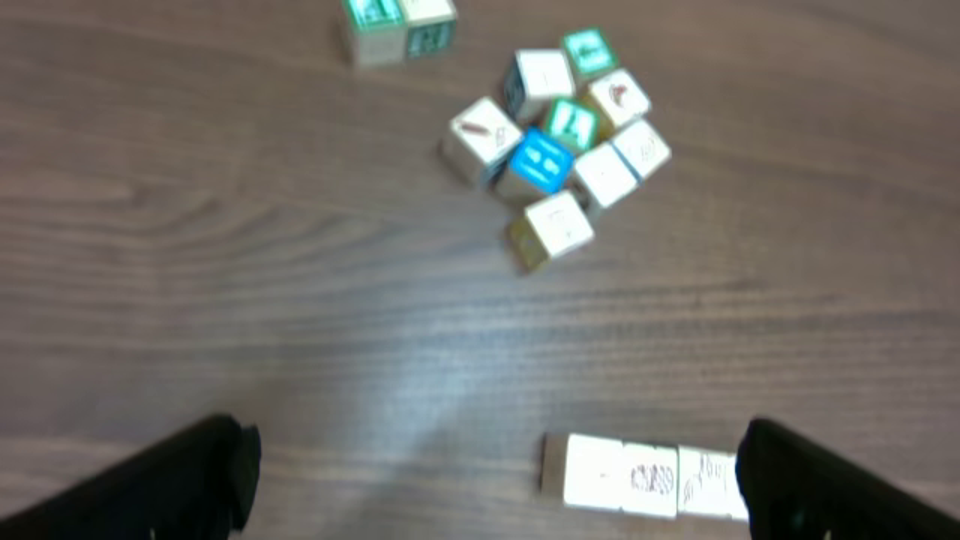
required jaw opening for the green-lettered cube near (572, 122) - 3.0 centimetres.
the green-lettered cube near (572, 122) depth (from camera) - 28.3 centimetres.
